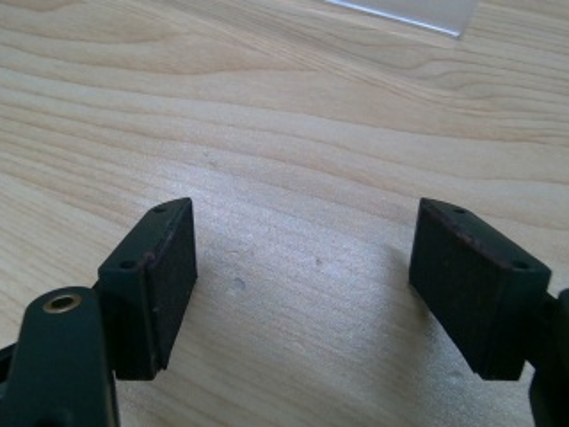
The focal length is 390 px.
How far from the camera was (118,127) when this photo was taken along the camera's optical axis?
0.14 metres

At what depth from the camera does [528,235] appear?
4.85 inches

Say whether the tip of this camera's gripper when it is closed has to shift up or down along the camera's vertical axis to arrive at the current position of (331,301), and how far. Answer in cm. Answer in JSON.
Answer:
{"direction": "down", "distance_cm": 1.9}

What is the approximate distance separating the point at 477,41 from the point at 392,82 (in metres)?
0.05

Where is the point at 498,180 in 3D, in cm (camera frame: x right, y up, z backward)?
(7.3, 1.1, -13.3)

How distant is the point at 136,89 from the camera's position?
0.15 m

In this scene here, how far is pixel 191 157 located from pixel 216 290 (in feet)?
0.16

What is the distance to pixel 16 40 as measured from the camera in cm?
16.3

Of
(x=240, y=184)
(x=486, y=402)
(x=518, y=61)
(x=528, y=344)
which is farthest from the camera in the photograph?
(x=518, y=61)

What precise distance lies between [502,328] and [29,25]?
209 millimetres

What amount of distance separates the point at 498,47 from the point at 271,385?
0.16 metres

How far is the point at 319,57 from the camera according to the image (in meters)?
0.16

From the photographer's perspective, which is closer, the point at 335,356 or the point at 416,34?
the point at 335,356

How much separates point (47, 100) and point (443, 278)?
15.3 centimetres

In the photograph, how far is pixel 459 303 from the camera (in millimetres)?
78

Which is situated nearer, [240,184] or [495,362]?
[495,362]

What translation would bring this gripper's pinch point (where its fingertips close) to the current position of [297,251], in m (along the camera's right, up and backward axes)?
(-0.001, -0.005, -0.007)

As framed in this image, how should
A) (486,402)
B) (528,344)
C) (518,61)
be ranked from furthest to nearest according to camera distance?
(518,61) > (486,402) > (528,344)

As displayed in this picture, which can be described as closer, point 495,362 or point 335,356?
point 495,362

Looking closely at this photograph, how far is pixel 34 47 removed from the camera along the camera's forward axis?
161 millimetres

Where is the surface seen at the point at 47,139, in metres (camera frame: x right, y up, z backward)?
(-0.087, 0.027, -0.138)

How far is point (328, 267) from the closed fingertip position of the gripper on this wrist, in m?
0.01

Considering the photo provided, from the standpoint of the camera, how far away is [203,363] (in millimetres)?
103

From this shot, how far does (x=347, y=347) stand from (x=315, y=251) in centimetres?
2.9

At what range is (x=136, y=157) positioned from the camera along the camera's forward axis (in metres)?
0.14

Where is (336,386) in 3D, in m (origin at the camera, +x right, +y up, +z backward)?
(0.014, -0.045, -0.101)

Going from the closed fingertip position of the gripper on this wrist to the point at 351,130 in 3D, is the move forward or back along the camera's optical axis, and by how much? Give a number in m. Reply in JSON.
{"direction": "forward", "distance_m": 0.030}
